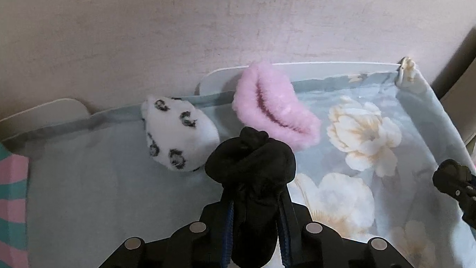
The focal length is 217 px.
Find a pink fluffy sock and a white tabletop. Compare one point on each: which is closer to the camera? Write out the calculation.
Pink fluffy sock: pixel (277, 107), depth ≈ 13.9 cm
White tabletop: pixel (291, 67), depth ≈ 18.0 cm
Depths: 13.9 < 18.0
Closer to the camera: pink fluffy sock
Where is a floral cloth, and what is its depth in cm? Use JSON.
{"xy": [357, 209], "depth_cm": 15.7}
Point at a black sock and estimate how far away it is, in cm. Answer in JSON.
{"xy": [252, 184], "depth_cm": 10.8}
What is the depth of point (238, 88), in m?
0.15
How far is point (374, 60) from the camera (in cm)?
20.6
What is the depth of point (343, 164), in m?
0.17
